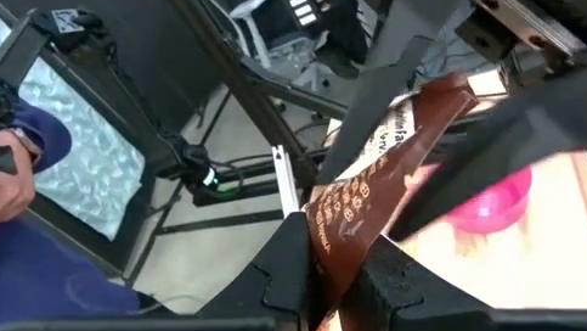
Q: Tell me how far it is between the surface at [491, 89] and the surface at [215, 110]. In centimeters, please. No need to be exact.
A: 284
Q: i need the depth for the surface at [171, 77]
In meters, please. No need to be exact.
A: 3.07
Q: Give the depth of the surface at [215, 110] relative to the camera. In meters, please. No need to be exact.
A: 3.28
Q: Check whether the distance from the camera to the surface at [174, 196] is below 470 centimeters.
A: yes
